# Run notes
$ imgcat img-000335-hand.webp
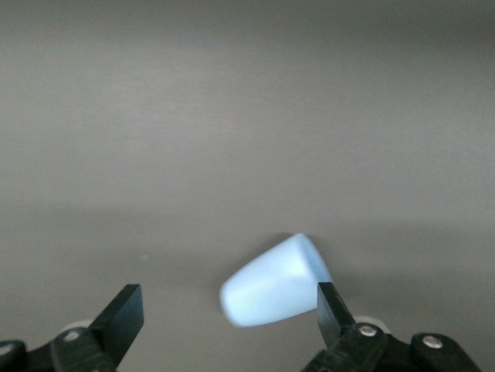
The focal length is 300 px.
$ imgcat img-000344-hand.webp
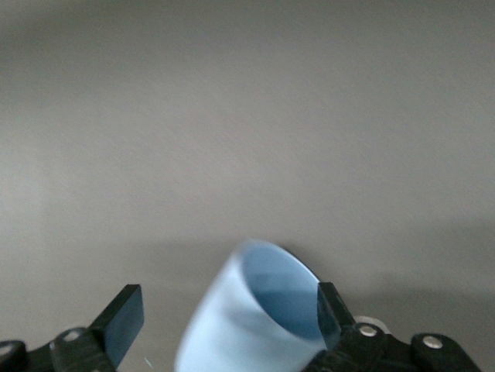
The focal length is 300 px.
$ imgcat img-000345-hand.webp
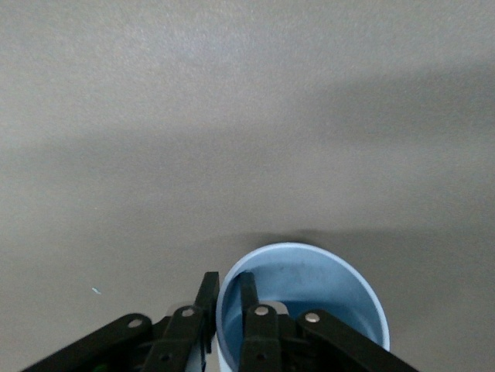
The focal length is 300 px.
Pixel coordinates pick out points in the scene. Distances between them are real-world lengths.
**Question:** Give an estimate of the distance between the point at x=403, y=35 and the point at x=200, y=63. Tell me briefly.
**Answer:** 0.101m

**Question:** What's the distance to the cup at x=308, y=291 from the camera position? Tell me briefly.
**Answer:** Maybe 0.186m.

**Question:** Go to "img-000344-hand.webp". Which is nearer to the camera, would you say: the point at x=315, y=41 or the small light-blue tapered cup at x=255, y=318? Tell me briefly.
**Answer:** The small light-blue tapered cup at x=255, y=318, I think.

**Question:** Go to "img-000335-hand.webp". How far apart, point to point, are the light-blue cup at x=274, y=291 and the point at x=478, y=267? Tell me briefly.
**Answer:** The distance is about 0.232m.

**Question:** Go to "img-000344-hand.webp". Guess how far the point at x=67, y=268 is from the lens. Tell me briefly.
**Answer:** Around 0.326m.

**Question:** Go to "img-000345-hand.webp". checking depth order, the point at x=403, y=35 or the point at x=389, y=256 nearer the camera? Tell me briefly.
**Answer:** The point at x=403, y=35, by the look of it.

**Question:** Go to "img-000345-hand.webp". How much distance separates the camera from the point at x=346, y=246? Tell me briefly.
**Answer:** The depth is 0.181m.

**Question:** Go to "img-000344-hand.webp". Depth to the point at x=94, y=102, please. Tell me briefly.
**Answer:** The depth is 0.307m.

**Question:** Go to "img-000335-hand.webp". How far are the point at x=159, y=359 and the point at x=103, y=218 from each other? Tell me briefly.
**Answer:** Around 0.202m.

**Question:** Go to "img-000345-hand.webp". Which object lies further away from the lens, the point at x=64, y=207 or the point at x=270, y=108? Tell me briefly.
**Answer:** I'd go with the point at x=64, y=207.

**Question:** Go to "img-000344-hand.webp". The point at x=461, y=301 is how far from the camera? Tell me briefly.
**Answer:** 0.188m, roughly.

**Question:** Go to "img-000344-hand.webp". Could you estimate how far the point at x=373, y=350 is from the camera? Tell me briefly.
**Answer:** The camera is 0.095m from the point at x=373, y=350.

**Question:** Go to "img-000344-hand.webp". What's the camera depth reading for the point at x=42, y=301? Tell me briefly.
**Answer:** It's roughly 0.343m from the lens.

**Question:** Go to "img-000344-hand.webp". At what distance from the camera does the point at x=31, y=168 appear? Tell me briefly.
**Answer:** 0.348m.

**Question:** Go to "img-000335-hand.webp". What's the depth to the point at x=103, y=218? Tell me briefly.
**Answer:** 0.394m from the camera.

